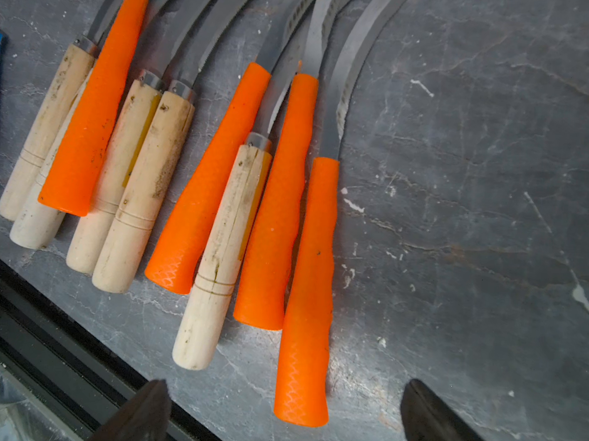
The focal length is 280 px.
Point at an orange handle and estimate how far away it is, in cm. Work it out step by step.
Pixel: (68, 188)
Endpoints: (60, 210), (145, 9)
Apparent span = sqrt((145 - 60)^2 + (210 - 9)^2) = 218 px
Real span ≈ 13.5 cm
Depth = focal length * real span / apparent span = 280 * 13.5 / 218 = 17.3 cm
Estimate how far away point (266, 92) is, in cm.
17.8
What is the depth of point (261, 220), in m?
0.168
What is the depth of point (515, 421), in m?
0.153
